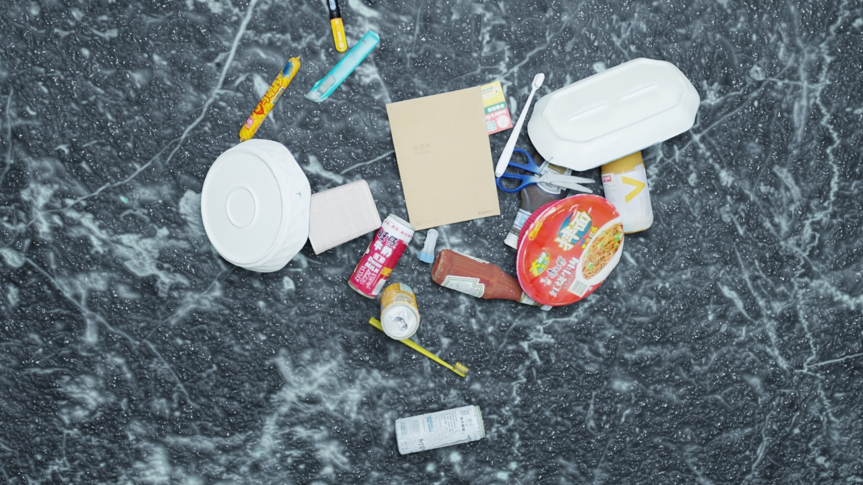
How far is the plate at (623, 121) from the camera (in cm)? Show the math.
Edge pixels: (533, 146), (692, 83)
Real size parallel to the image plane ~ 26.3 cm
Size in pixels = sqrt((692 - 533)**2 + (146 - 83)**2) = 171 px
Focal length ~ 620 px
Depth = focal length * real size / size in pixels = 620 * 26.3 / 171 = 95.4 cm
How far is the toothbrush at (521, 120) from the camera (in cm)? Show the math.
Edge pixels: (541, 73), (496, 177)
Real size parallel to the image plane ~ 18.2 cm
Size in pixels = sqrt((541 - 496)**2 + (177 - 73)**2) = 113 px
Depth = focal length * real size / size in pixels = 620 * 18.2 / 113 = 99.9 cm
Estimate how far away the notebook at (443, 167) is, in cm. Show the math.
Edge pixels: (432, 95), (457, 222)
Real size parallel to the image plane ~ 20.7 cm
Size in pixels = sqrt((457 - 432)**2 + (222 - 95)**2) = 129 px
Depth = focal length * real size / size in pixels = 620 * 20.7 / 129 = 99.5 cm
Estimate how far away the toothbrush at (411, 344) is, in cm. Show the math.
Edge pixels: (369, 318), (466, 373)
Real size parallel to the image plane ~ 18.8 cm
Size in pixels = sqrt((466 - 369)**2 + (373 - 318)**2) = 112 px
Depth = focal length * real size / size in pixels = 620 * 18.8 / 112 = 104.1 cm
